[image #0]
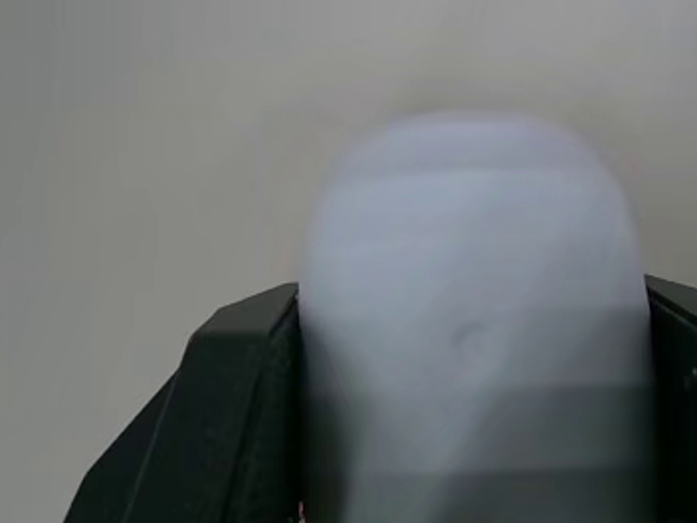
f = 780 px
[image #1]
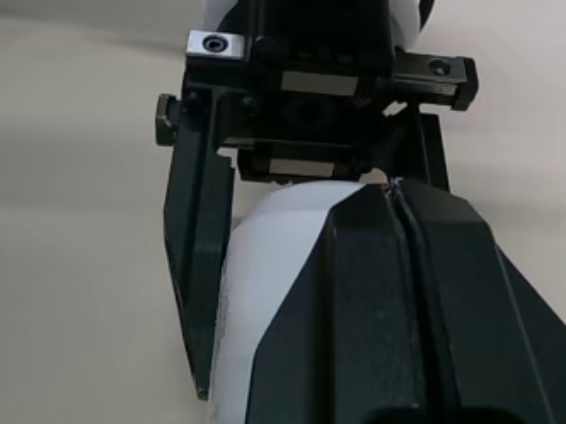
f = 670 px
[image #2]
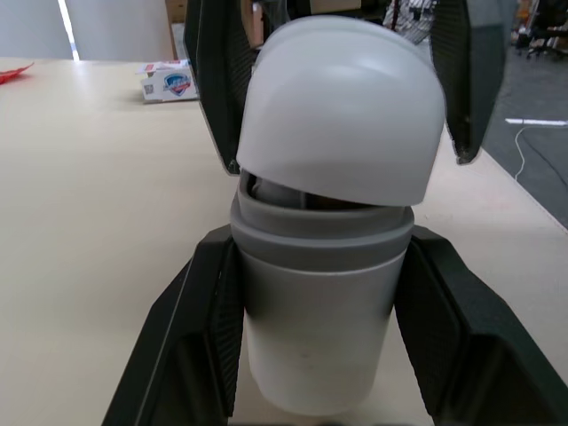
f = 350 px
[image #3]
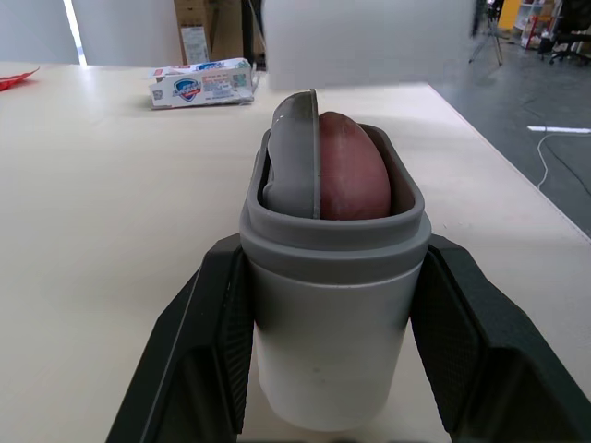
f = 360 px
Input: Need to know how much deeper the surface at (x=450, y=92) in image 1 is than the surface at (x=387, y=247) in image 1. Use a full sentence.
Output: The depth gap between the surface at (x=387, y=247) in image 1 and the farther surface at (x=450, y=92) in image 1 is 4.0 inches.
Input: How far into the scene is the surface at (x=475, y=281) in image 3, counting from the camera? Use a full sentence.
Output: The depth of the surface at (x=475, y=281) in image 3 is 2.7 inches.
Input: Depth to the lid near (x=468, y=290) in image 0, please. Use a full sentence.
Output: The lid near (x=468, y=290) in image 0 is at a depth of 3.0 inches.
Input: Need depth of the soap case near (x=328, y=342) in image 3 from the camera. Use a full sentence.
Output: From the lens, the soap case near (x=328, y=342) in image 3 is about 3.1 inches away.
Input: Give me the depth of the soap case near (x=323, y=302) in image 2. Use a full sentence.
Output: In camera coordinates, the soap case near (x=323, y=302) in image 2 has a depth of 2.8 inches.
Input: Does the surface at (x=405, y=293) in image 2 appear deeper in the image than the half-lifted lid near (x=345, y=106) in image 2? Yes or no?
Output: Yes
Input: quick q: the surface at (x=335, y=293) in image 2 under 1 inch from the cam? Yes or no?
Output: No
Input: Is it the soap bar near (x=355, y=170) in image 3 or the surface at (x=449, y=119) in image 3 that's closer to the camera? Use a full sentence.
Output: Of the soap bar near (x=355, y=170) in image 3 and the surface at (x=449, y=119) in image 3, the one in front from the camera's view is the soap bar near (x=355, y=170) in image 3.
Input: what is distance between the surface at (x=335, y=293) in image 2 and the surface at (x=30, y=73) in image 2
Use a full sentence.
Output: A straight line from the surface at (x=335, y=293) in image 2 to the surface at (x=30, y=73) in image 2 would be 24.6 inches long.
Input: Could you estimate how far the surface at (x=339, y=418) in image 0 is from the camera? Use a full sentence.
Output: By my estimate, the surface at (x=339, y=418) in image 0 is 3.1 inches from the camera.
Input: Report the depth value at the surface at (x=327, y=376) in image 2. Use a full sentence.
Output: The camera sees the surface at (x=327, y=376) in image 2 at a depth of 3.3 inches.
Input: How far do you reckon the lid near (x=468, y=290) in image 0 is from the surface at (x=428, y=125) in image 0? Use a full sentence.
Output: A string stretched from the lid near (x=468, y=290) in image 0 to the surface at (x=428, y=125) in image 0 would measure 0.9 inches.
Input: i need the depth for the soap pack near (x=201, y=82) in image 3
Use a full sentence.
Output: From where the picture was taken, the soap pack near (x=201, y=82) in image 3 is about 15.3 inches away.
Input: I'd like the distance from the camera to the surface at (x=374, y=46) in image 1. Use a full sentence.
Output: The photo places the surface at (x=374, y=46) in image 1 at a depth of 6.3 inches.
